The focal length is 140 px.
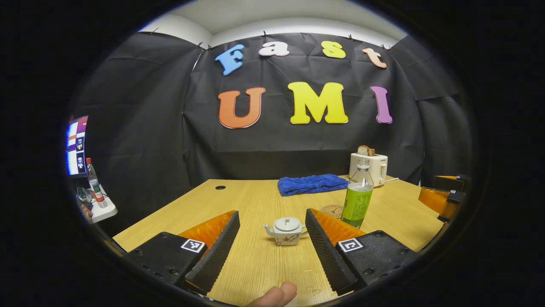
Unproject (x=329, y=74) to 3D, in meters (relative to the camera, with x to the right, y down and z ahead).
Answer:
(0.370, -0.594, 0.656)

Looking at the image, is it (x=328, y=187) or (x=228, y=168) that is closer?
(x=328, y=187)

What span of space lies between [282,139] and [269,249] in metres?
0.605

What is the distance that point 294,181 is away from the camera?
593mm

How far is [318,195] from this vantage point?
50.0 cm

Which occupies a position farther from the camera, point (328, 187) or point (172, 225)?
point (328, 187)

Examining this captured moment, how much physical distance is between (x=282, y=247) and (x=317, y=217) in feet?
0.609

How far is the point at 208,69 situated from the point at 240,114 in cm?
55.2

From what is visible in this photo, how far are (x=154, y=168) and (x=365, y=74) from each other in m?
1.506

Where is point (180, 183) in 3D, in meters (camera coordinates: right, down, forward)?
(-0.593, 0.190, 0.729)

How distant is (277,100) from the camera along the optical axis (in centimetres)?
72.6

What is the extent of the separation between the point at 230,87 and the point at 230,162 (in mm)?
554

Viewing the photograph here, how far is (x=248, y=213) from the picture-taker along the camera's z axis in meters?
0.393

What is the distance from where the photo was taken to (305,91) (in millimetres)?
692

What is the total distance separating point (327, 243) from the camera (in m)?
0.074

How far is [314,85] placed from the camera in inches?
26.80

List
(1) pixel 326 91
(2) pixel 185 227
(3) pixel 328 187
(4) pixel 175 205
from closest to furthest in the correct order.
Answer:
(2) pixel 185 227 → (4) pixel 175 205 → (3) pixel 328 187 → (1) pixel 326 91

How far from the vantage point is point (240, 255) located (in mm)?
203

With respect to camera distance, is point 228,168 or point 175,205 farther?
point 228,168

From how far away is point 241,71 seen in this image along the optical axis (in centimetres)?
74.7

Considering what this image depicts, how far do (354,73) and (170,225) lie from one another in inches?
49.82

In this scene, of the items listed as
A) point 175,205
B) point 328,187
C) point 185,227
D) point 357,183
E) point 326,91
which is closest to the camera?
point 357,183

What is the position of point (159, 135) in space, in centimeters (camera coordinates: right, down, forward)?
(-66.4, -14.8, 59.6)
